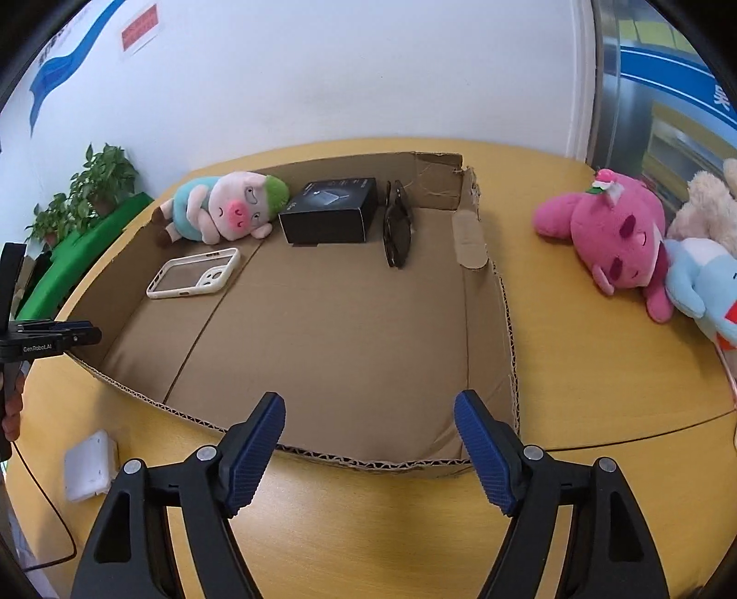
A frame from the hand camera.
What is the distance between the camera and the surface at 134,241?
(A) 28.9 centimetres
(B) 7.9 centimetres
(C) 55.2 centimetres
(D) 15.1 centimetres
A
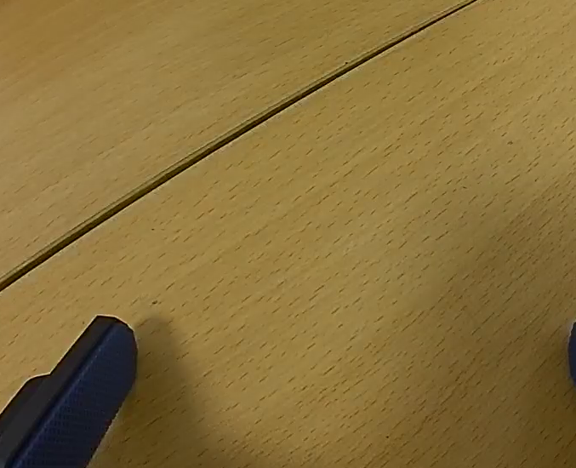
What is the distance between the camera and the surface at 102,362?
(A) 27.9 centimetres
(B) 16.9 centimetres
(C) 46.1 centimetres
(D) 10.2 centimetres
D
